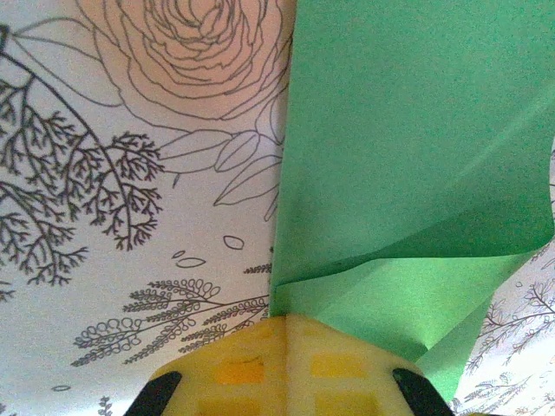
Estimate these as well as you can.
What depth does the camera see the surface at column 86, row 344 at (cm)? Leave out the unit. 7.2
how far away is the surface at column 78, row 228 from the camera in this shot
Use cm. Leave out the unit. 6.2
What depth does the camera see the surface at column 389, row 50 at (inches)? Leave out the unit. 2.9
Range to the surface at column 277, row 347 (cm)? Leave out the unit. 7.2
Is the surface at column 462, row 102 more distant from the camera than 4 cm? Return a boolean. True
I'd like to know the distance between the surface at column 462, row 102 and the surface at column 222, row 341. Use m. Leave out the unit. 0.084
